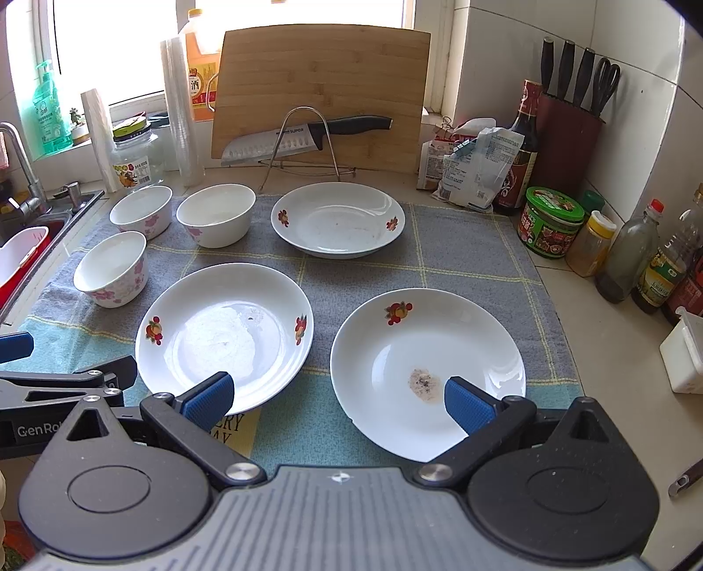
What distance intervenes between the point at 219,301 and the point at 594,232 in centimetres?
52.6

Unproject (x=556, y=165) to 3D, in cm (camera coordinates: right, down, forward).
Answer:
(37.0, -23.3, 43.5)

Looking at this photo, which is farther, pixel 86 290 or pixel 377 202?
pixel 377 202

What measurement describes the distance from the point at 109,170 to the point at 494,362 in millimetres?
777

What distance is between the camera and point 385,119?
434 millimetres

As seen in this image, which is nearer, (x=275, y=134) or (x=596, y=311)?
(x=596, y=311)

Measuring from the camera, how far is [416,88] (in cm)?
42.5

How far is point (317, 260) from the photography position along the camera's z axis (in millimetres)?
415

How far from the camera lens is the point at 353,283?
388 mm

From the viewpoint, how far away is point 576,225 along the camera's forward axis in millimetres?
389

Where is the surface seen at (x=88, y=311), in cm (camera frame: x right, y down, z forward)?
(-33.2, 1.3, 33.8)

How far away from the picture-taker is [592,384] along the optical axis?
0.948 feet

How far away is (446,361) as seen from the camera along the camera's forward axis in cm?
30.9

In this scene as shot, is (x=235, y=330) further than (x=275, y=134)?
No

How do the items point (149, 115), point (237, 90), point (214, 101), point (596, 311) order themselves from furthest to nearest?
point (149, 115) > point (214, 101) > point (237, 90) > point (596, 311)

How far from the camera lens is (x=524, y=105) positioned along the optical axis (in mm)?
388

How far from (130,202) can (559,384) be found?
65.8 cm

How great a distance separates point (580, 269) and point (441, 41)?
19.84 inches

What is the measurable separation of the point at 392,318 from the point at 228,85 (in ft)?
1.585

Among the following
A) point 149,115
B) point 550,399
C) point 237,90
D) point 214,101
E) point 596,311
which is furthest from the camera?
point 149,115

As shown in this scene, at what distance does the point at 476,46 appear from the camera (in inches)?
15.87

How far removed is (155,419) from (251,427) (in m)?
0.209

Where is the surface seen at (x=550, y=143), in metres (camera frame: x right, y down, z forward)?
(0.352, -0.263, 0.417)
